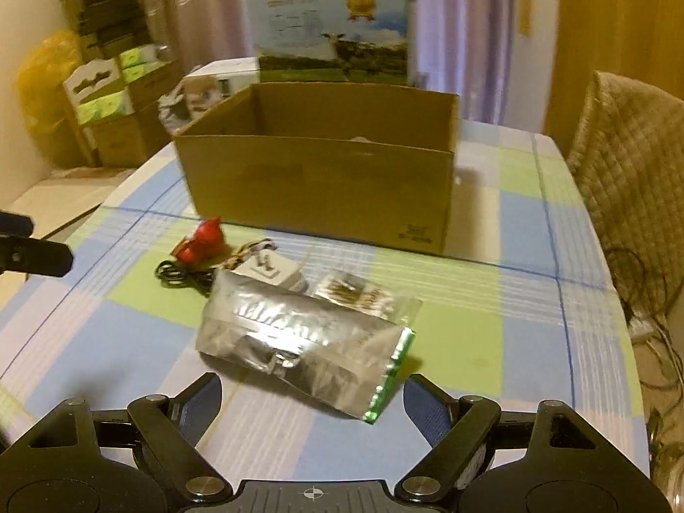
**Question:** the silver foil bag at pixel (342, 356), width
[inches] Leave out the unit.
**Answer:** 2.9

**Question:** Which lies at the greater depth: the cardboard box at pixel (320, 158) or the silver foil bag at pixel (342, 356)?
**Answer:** cardboard box

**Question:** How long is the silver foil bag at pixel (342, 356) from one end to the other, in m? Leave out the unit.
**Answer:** 0.178

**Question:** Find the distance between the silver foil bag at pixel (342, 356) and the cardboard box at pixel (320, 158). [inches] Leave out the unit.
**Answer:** 8.1

